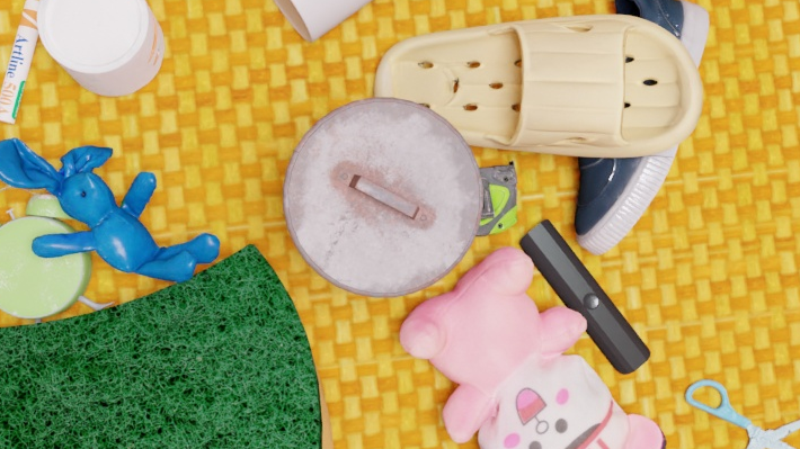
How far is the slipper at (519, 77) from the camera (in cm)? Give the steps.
Edges: (374, 85), (701, 85)
Physical size across the view ≈ 25.2 cm
Apparent size = 701 − 374 = 327 px
Focal length ≈ 1030 px
Depth = focal length × physical size / apparent size = 1030 × 25.2 / 327 = 79.4 cm
